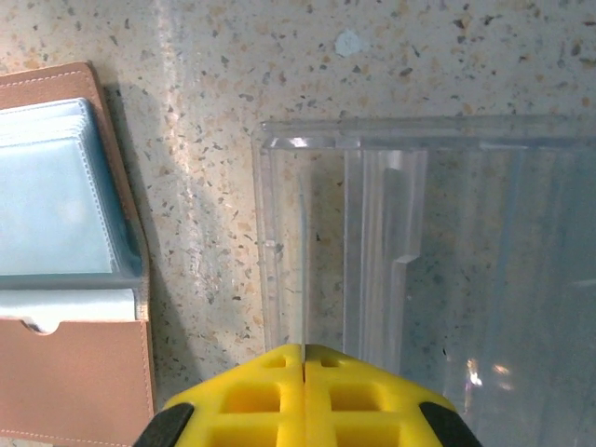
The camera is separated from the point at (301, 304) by 142 mm.
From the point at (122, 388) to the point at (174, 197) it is 85 mm.
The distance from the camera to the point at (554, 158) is 108 mm.
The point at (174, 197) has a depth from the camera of 141 mm.
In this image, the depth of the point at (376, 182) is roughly 121 mm.
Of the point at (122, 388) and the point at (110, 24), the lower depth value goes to the point at (110, 24).
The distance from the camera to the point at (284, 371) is 74 mm.
